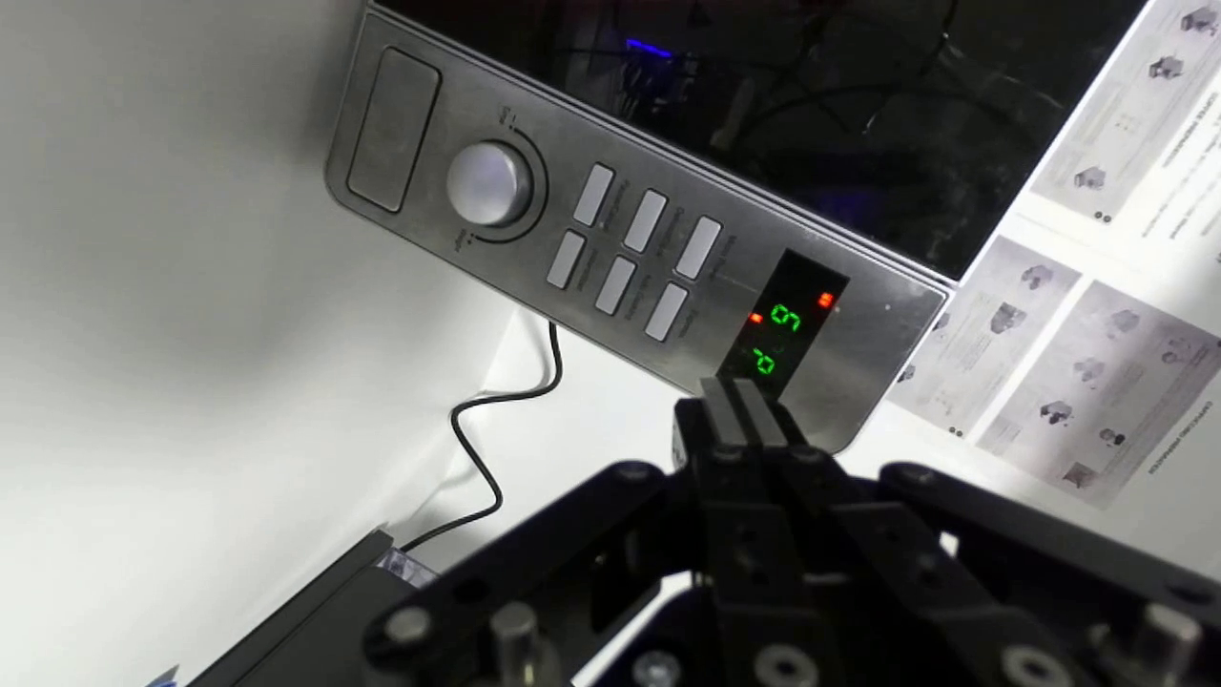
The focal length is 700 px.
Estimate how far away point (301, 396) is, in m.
0.409
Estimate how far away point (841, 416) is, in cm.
24.9
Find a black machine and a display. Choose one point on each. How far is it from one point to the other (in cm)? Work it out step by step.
Black machine: pixel (320, 616), depth ~ 56.2 cm
Display: pixel (800, 307), depth ~ 24.3 cm
Gap across the image ~ 37.8 cm
Depth gap = 56.2 - 24.3 = 31.9 cm
Total distance = sqrt(gap across the image**2 + depth gap**2) = sqrt(37.8**2 + 31.9**2) = 49.5 cm
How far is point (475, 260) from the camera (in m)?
0.279
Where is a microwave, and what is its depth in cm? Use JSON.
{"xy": [887, 333], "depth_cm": 23.6}
